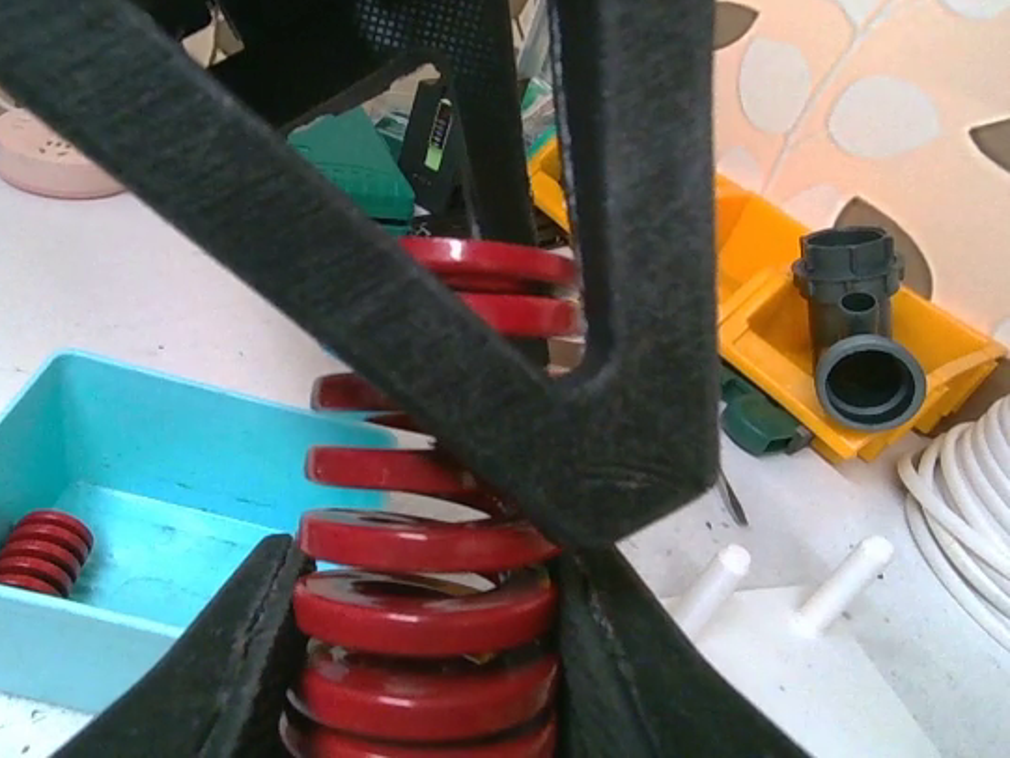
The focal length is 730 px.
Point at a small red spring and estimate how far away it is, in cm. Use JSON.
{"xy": [42, 551], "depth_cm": 26.3}
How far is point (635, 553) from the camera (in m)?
0.375
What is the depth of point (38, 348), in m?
0.391
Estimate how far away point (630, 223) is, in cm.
6.1
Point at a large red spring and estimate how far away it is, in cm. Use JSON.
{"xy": [430, 611], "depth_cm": 7.3}
